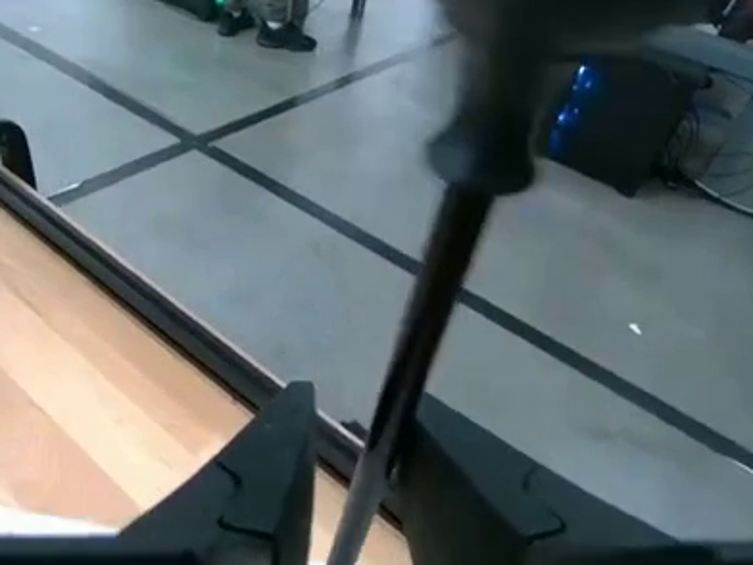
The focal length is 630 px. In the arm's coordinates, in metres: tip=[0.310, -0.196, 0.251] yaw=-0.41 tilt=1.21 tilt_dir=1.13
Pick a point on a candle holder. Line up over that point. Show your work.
Candle holder: at (404, 377)
Where the gripper would land: below the picture
Offset right in the picture ≈ 0.002 m
Offset up in the picture ≈ -0.010 m, ignoring height (the point only appears above the landing spot because of the viewpoint)
Picture right, in the arm's axes = (cos(yaw), sin(yaw)) = (cos(-0.41), sin(-0.41)) = (0.917, -0.399)
Picture up, in the arm's axes = (-sin(yaw), cos(yaw)) = (0.399, 0.917)
Move = offset right · picture right + offset up · picture up = 0.002 · (0.917, -0.399) + (-0.010) · (0.399, 0.917) = (-0.002, -0.010) m
Target = tip + move = (0.310, -0.196) + (-0.002, -0.010) = (0.308, -0.206) m
Distance to move = √((-0.002)² + (-0.010)²) = 0.010 m
Already lined up (within 0.02 m)? 0.010 < 0.02, so yes
